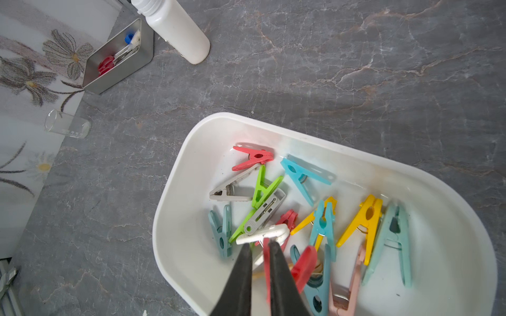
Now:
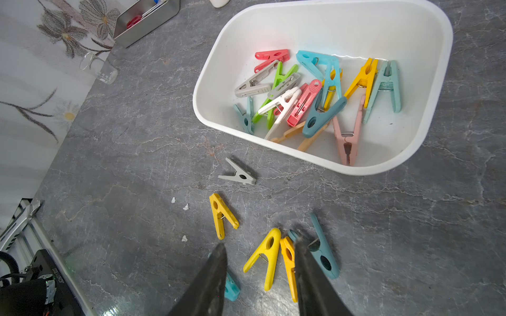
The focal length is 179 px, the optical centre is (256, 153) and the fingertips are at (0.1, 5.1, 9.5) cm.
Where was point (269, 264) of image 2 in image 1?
out of view
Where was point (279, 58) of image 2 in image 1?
[261, 161]
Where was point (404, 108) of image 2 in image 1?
[415, 281]
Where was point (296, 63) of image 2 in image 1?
[282, 168]
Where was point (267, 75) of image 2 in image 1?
[247, 176]
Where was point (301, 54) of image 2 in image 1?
[286, 163]
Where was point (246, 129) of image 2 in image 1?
[221, 253]
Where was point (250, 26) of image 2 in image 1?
[224, 127]
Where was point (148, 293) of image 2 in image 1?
out of view
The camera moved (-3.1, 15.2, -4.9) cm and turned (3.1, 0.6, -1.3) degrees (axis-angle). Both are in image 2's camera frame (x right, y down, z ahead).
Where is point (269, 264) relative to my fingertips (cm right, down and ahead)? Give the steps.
Same point in image 1: out of view, so can't triangulate
Depth by eye ≈ 19.4 cm
Right of the camera ≈ 1.4 cm
Down from the camera ≈ 11.3 cm
Offset = (right, down, depth) − fingertips = (1.4, 11.3, 19.4) − (0.1, 5.1, 9.5) = (1.3, 6.2, 9.9) cm
If I closed now, would that point be between the fingertips? no
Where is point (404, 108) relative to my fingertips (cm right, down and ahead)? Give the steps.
Same point in image 1: (415, 281)
Lens distortion: small
Corrected for the turn = (415, 281) rotated by (-3.1, -0.6, 1.3) degrees = (415, 299)
Shift in y = 299 − 108 = 191 px
Pixels from centre = 299 − 153 = 146 px
Depth = (focal length × move down − pixels from centre × move ahead) ÷ shift = (179 × 15.2 − 146 × (-4.9)) ÷ 191 = (2720.8 − (-715.4)) ÷ 191 = 3436.2 ÷ 191 = 18.0 cm
Right of the camera ≈ 14.9 cm
Down from the camera ≈ -4.2 cm
Offset = (right, down, depth) − fingertips = (14.9, -4.2, 18.0) − (0.1, 5.1, 9.5) = (14.8, -9.3, 8.5) cm
If I closed now, would that point be between the fingertips? no
